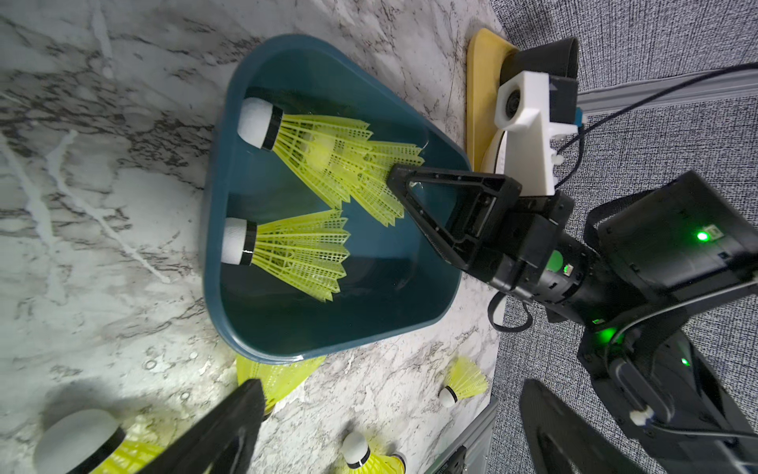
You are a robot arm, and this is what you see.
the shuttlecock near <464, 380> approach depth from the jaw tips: 23.0 cm
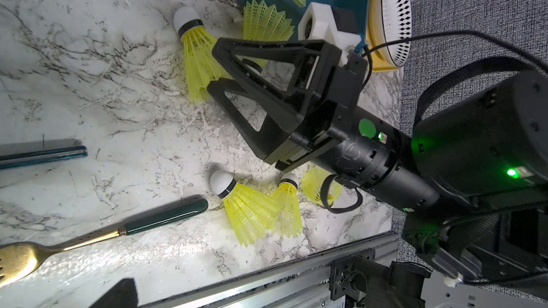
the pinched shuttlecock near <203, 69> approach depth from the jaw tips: 15.7 cm
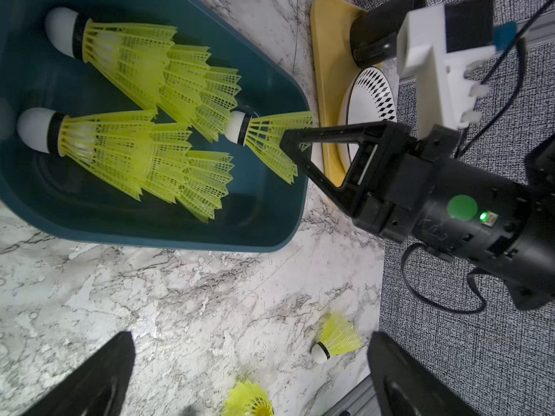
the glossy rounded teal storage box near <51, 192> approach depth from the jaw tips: 9.5 cm
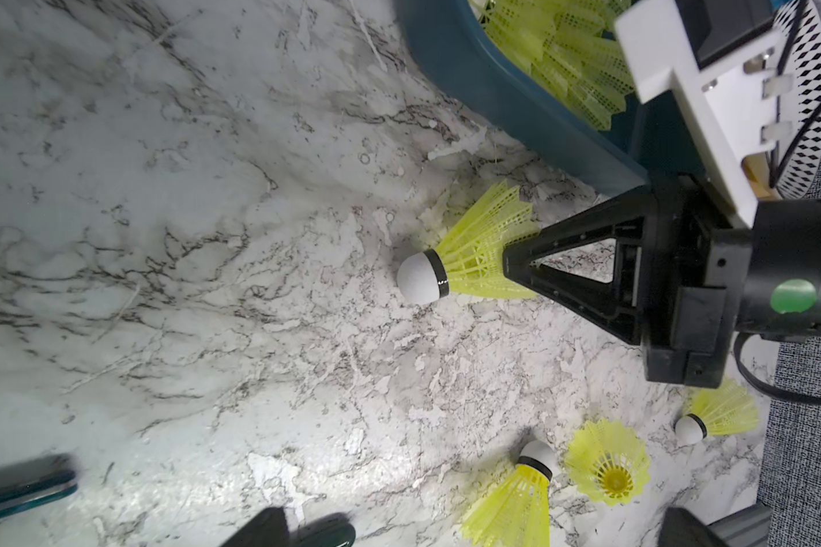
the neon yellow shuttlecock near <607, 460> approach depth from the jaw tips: 17.1 cm
